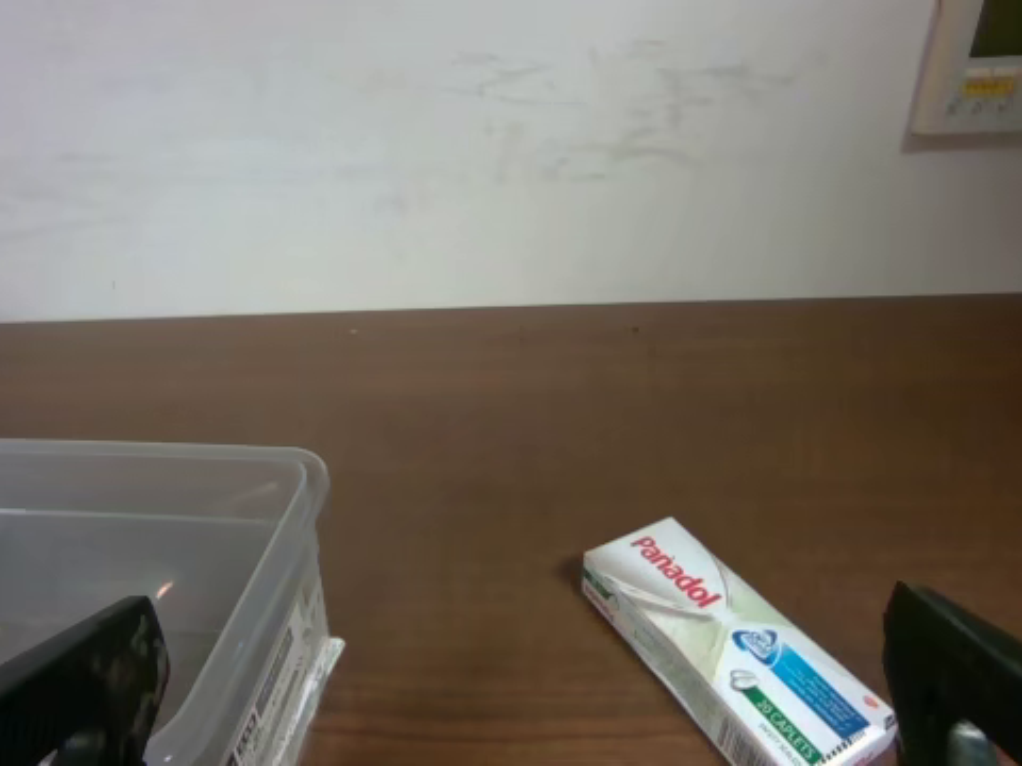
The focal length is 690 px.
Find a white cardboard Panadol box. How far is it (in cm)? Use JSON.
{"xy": [780, 705], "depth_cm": 23.7}
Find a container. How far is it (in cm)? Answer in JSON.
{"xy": [3, 535], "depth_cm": 29.0}
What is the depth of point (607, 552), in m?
0.31
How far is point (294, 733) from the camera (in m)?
0.25
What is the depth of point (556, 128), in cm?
55.1
